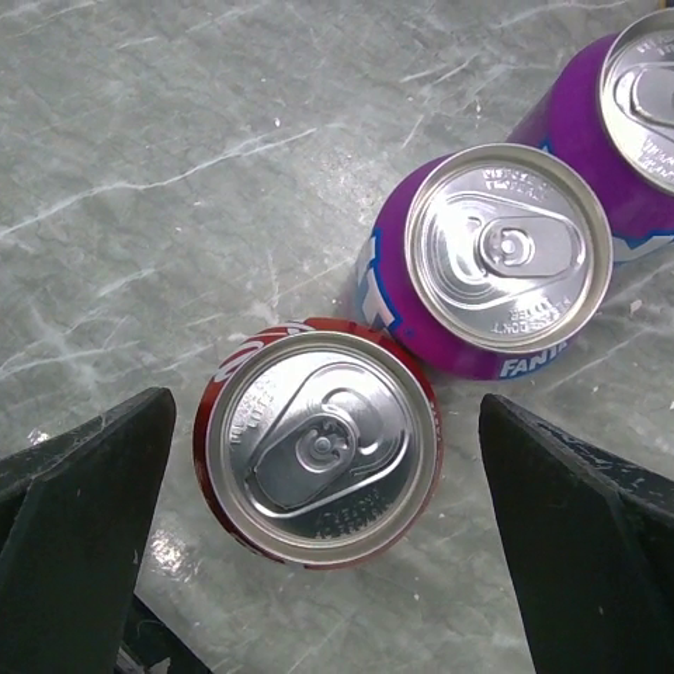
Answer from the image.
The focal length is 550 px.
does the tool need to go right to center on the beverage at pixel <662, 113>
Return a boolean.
True
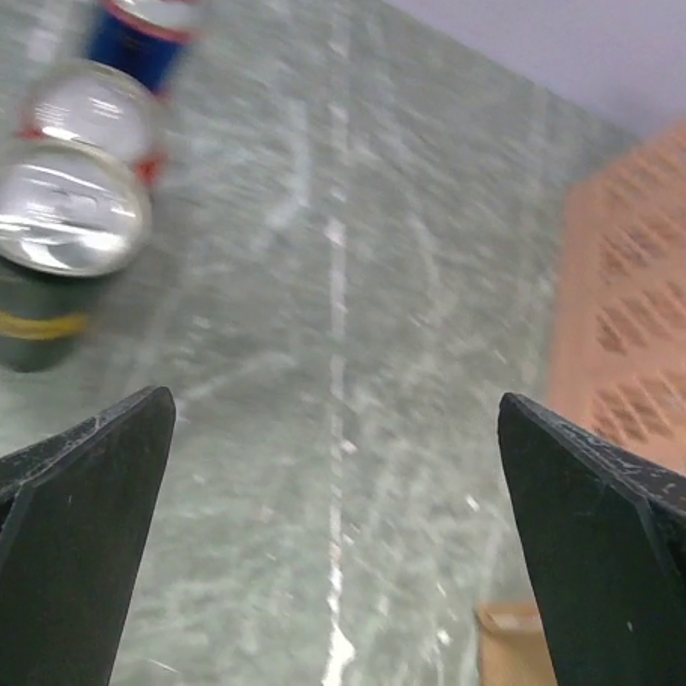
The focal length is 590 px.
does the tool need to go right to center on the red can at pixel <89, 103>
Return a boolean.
False
